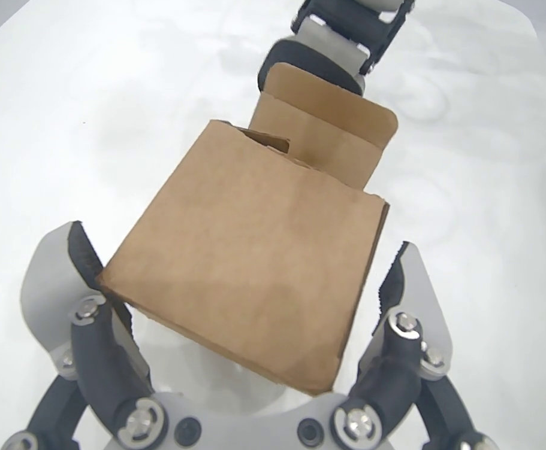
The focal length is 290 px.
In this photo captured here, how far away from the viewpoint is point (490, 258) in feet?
0.734

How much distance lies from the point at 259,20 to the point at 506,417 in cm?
38.9

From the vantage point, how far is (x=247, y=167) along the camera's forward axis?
0.385ft

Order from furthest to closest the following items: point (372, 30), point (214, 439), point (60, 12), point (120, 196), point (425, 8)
1. point (425, 8)
2. point (60, 12)
3. point (120, 196)
4. point (372, 30)
5. point (214, 439)

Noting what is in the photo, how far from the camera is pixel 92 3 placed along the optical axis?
10.37 inches

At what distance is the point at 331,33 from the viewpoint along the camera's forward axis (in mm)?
155

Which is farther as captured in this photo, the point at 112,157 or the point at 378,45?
the point at 112,157

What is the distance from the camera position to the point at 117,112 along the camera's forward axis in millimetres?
214

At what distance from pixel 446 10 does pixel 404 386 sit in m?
0.491

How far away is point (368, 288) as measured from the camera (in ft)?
0.635

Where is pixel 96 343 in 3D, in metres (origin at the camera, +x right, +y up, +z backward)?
(-0.045, -0.030, -0.069)

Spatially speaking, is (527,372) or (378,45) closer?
(378,45)

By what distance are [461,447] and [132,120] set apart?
251mm

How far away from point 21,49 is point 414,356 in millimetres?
351

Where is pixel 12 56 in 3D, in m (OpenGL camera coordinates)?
(-0.222, 0.145, -0.219)

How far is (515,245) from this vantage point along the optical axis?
0.768ft

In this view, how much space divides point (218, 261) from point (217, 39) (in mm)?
259

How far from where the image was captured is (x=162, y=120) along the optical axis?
0.719ft

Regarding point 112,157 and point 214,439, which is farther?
point 112,157

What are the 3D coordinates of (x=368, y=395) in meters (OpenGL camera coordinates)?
(0.022, -0.040, -0.066)

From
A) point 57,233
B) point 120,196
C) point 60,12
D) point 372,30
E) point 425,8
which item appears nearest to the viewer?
point 57,233

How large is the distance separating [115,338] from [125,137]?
0.177 meters

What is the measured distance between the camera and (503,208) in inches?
9.78
